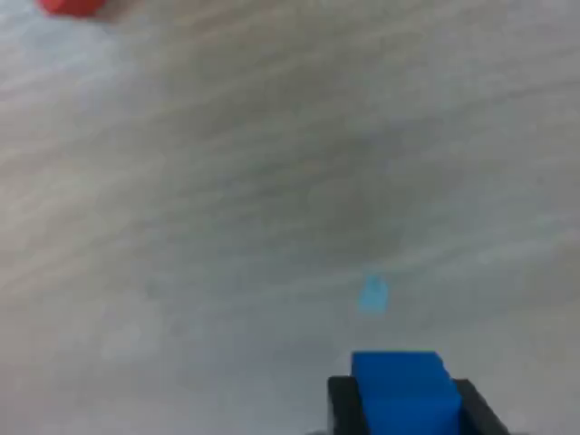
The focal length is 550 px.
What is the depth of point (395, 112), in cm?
19.2
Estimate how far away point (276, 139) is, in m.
0.20
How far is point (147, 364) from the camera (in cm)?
23.4
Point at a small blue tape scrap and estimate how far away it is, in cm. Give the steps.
Pixel: (373, 298)
Edge pixels: (360, 293), (387, 295)
Size in pixels = √((387 − 360)² + (295 − 293)²) = 27 px
Real size ≈ 1.1 cm
Distance = focal length × real size ÷ size in pixels = 550 × 1.1 ÷ 27 = 22.4 cm
